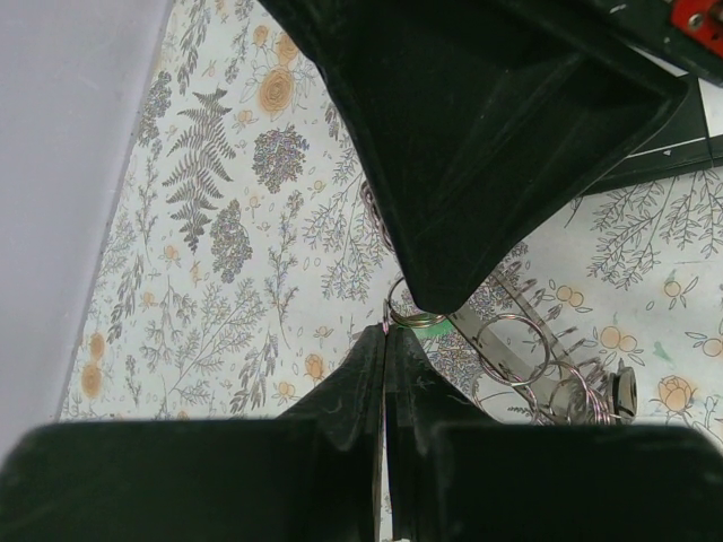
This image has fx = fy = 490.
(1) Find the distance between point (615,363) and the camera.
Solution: 27.0 cm.
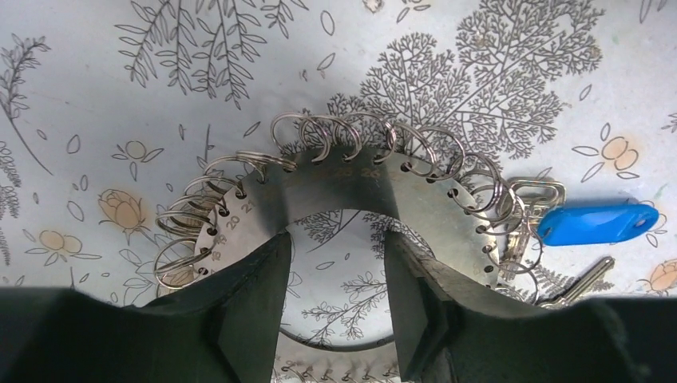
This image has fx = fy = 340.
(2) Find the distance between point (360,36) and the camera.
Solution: 11.4 cm.
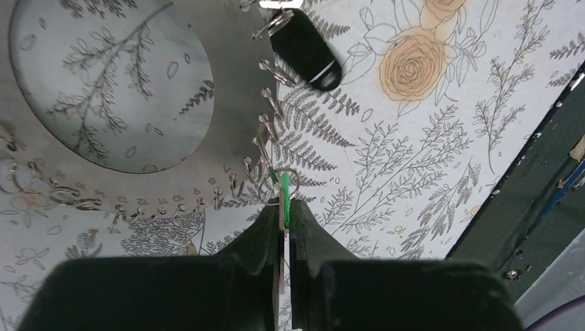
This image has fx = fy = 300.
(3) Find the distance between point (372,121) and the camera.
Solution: 18.0 cm.
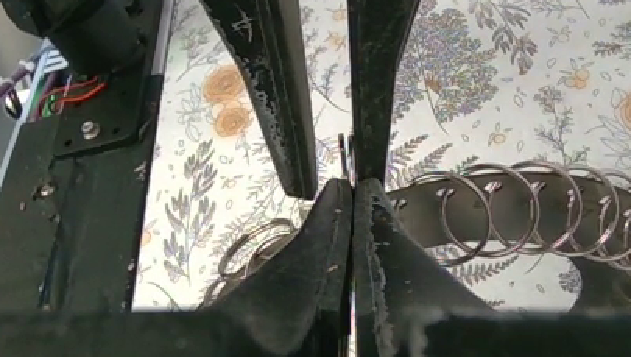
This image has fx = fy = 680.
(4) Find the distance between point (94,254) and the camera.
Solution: 46.3 cm.
